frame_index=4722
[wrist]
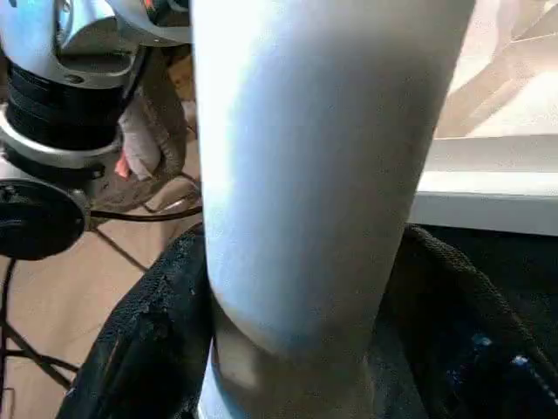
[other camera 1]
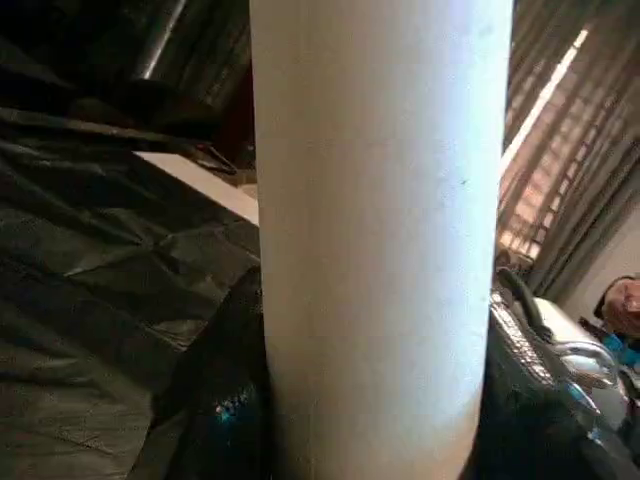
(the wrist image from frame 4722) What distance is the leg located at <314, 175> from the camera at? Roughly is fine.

5 centimeters

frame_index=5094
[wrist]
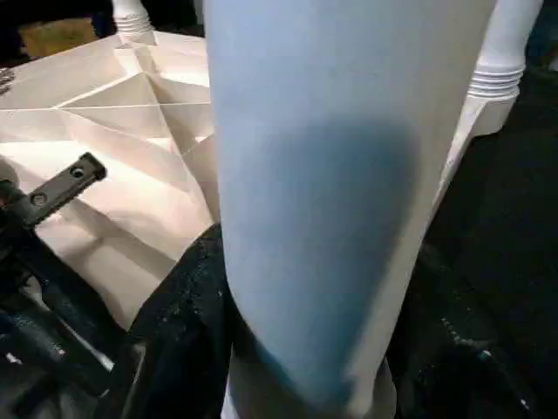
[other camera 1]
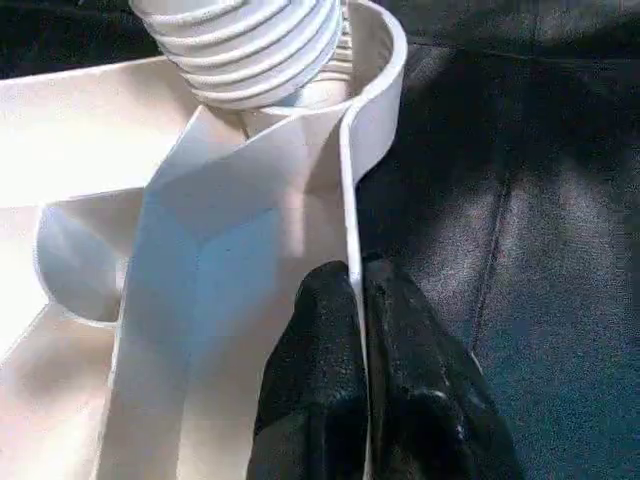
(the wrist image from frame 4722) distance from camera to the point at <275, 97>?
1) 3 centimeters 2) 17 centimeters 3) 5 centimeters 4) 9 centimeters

3) 5 centimeters

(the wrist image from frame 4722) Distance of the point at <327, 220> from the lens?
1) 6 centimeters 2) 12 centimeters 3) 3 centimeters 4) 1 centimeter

1) 6 centimeters

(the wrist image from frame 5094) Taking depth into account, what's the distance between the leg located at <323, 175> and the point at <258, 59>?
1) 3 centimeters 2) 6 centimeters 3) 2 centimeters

3) 2 centimeters

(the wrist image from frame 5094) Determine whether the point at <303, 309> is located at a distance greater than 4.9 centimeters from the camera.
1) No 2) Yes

2) Yes

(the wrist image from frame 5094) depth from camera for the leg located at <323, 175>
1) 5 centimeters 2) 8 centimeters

1) 5 centimeters

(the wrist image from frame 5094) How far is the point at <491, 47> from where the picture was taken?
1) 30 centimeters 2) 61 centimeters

1) 30 centimeters

